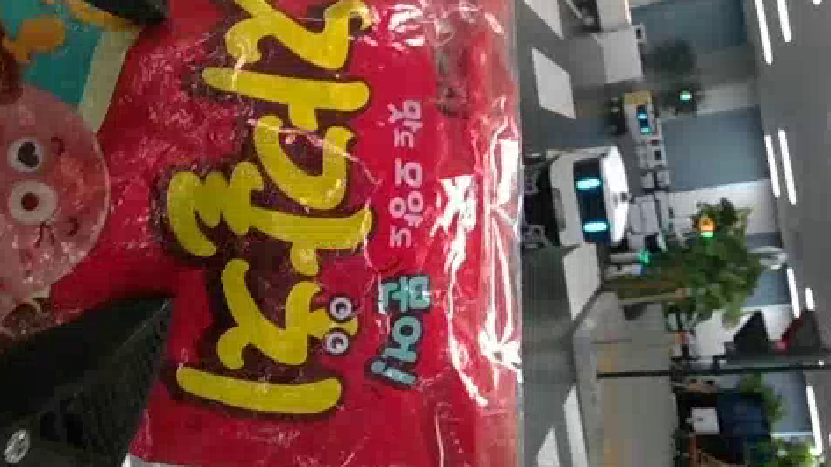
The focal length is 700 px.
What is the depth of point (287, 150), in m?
0.174
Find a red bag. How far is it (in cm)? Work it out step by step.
Pixel: (311, 148)
Edge pixels: (102, 233), (517, 233)
Span in the image = 517 − 102 = 415 px
Actual span ≈ 11.2 cm
Depth = focal length × actual span / span in the image = 700 × 11.2 / 415 = 18.9 cm
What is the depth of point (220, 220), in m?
0.169
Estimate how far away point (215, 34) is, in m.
0.178
